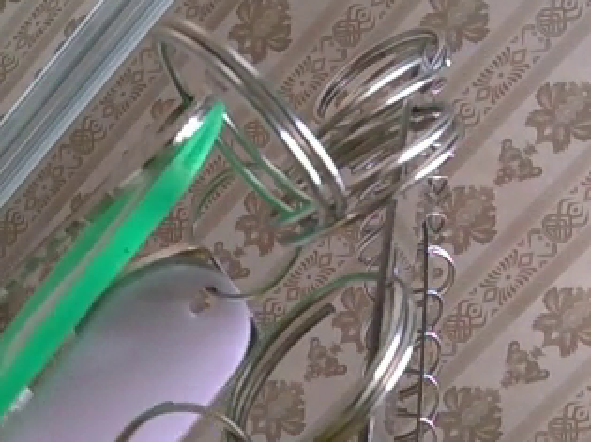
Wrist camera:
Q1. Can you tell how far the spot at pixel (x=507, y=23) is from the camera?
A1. About 728 millimetres

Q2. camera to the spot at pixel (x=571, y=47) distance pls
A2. About 712 millimetres

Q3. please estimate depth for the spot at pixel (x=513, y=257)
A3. About 705 millimetres

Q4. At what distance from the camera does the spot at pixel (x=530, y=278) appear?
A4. About 700 millimetres

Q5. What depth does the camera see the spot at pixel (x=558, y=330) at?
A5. About 689 millimetres

